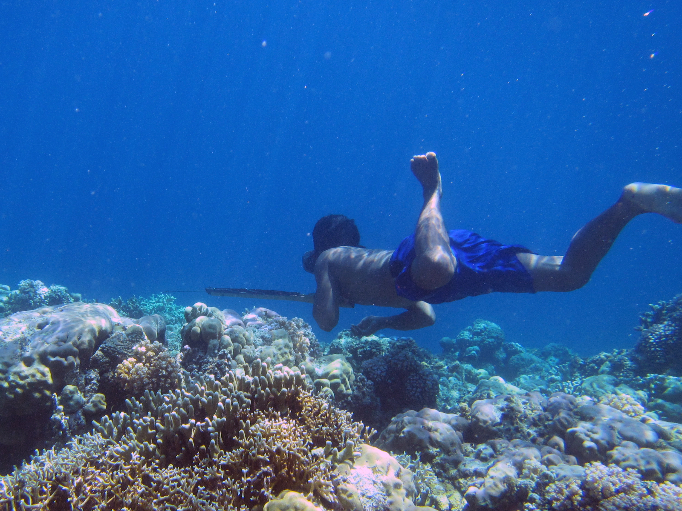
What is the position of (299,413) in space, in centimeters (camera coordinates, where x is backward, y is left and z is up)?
(-262, 35, -133)

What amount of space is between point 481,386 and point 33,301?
1347 cm

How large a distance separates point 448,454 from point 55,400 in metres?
4.29

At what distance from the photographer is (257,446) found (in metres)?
2.04

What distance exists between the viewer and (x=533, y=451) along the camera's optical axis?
3.32m

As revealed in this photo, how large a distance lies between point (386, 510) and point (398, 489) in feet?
0.65

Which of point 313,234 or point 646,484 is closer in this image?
point 646,484

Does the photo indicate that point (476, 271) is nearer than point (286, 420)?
No

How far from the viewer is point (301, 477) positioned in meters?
2.05

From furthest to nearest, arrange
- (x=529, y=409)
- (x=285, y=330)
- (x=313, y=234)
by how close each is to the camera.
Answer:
(x=313, y=234), (x=285, y=330), (x=529, y=409)

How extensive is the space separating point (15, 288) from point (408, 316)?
18.6 metres

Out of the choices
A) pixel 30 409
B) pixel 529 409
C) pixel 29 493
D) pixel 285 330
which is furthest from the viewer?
pixel 285 330

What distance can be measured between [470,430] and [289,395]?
3.00 m

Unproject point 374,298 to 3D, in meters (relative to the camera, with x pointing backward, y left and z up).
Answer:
(-5.57, -0.57, -0.77)

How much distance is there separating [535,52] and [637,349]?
82854 millimetres

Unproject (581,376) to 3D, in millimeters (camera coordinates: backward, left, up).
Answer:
(-10089, -7364, -3747)

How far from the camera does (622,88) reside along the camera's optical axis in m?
74.5

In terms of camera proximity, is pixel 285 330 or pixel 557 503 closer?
pixel 557 503

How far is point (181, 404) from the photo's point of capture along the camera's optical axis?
236 cm

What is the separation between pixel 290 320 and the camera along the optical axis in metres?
5.98

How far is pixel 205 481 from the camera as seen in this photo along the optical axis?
1929mm

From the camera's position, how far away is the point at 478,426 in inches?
167

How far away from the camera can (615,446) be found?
339 cm
